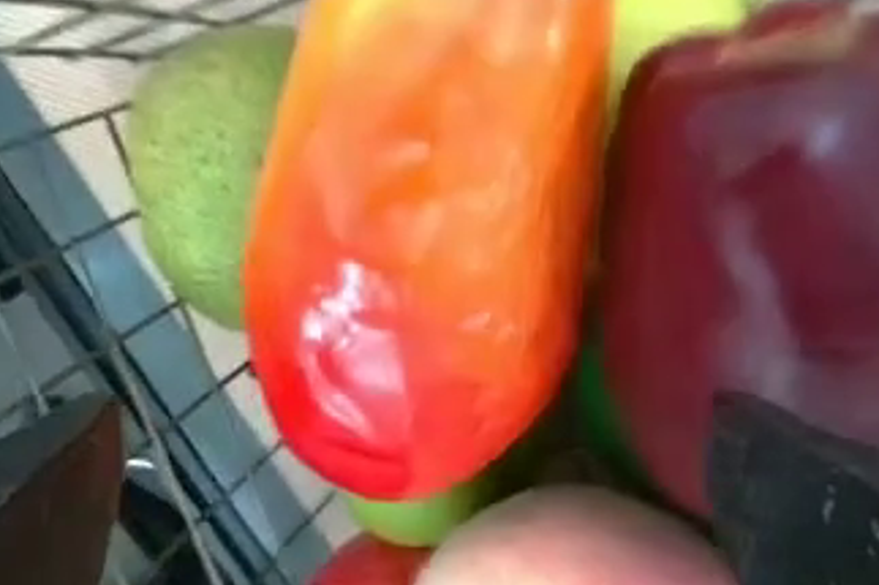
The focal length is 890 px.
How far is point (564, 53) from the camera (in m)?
0.13
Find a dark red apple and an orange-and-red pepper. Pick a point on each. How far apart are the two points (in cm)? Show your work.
Dark red apple: at (825, 251), depth ~ 11.8 cm
Orange-and-red pepper: at (444, 194), depth ~ 13.4 cm
Gap across the image ~ 5.0 cm
Depth gap = 13.4 - 11.8 = 1.6 cm
Total distance = sqrt(gap across the image**2 + depth gap**2) = sqrt(5.0**2 + 1.6**2) = 5.2 cm
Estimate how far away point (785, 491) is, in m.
0.09
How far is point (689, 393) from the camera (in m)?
0.14
